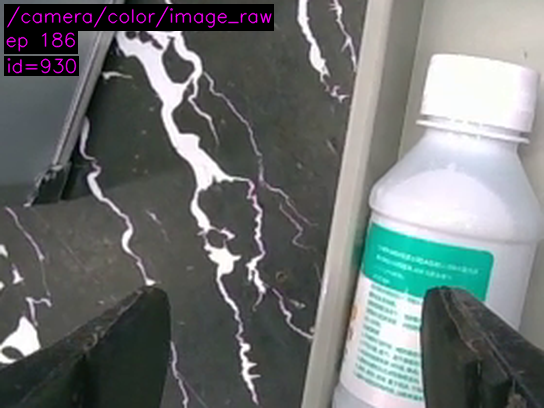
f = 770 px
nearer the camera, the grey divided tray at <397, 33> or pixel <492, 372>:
Pixel <492, 372>.
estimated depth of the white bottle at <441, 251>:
18 cm.
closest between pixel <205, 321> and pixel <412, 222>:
Pixel <412, 222>.
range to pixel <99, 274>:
27 cm.
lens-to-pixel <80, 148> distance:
27 cm.
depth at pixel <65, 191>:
27 cm.
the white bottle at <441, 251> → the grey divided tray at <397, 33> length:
6 cm.
